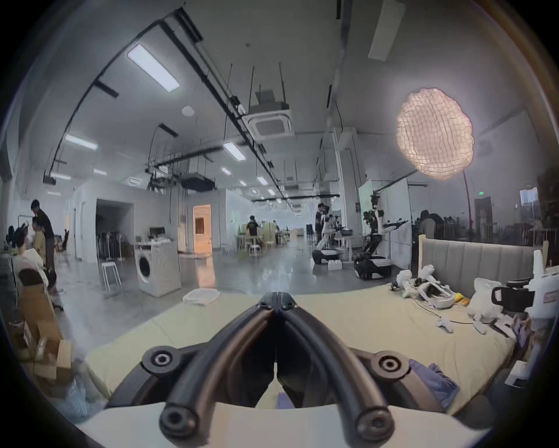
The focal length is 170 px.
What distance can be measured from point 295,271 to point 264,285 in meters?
1.095

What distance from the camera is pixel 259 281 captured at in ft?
10.353

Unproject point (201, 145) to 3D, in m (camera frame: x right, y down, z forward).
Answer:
(-3.485, -3.504, 6.269)

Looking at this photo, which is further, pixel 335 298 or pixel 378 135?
pixel 378 135

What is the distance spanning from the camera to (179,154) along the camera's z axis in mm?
6523

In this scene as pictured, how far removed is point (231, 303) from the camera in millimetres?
1057

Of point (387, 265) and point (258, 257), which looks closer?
point (387, 265)

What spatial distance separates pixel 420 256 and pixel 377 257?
1.824 meters

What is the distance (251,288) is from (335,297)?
1.954 metres

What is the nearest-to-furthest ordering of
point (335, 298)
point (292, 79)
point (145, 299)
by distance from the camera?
point (335, 298) → point (145, 299) → point (292, 79)

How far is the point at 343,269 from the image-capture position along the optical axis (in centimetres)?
356.3

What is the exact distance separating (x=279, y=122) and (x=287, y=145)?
14.739ft

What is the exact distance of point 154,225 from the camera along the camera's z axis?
5.955 meters

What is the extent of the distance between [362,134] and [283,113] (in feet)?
17.888

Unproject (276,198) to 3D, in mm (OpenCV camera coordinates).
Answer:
(-177, -1260, 7787)

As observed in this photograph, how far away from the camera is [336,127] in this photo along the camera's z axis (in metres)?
5.823

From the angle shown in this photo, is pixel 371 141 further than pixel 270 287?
Yes

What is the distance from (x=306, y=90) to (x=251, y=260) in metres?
5.765

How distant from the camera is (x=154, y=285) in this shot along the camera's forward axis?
6.286 ft

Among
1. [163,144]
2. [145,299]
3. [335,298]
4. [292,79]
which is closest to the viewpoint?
[335,298]

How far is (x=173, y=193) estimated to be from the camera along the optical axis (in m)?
6.788

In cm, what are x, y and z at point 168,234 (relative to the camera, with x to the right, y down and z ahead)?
(-520.1, 43.8, 660.7)

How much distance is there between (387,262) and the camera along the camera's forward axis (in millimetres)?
2499
